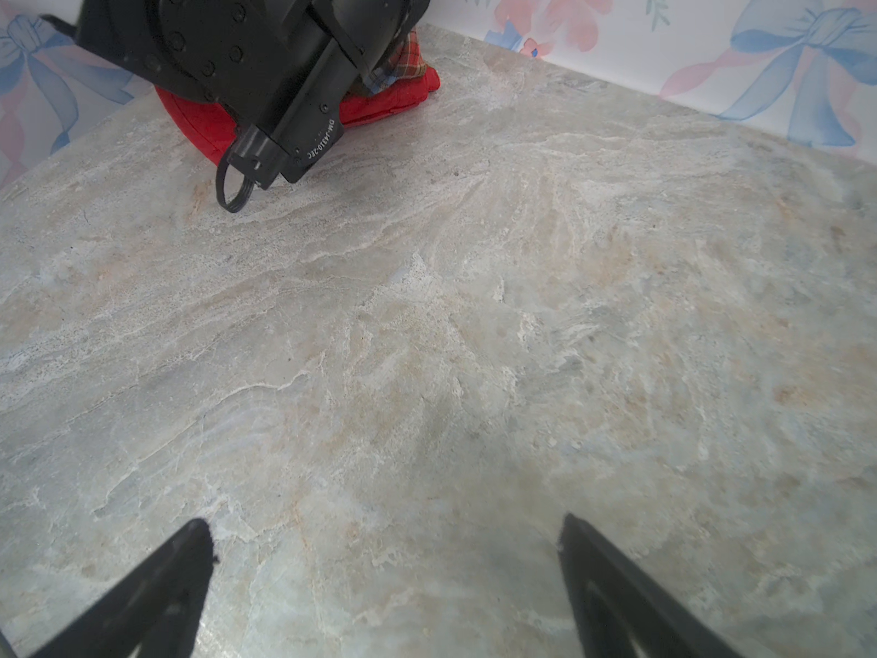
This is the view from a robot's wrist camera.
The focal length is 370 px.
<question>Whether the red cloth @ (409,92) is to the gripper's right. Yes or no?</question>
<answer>Yes</answer>
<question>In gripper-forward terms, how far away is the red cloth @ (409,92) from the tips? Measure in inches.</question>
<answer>16.2 inches</answer>
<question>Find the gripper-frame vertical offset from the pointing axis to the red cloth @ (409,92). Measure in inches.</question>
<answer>4.8 inches up</answer>
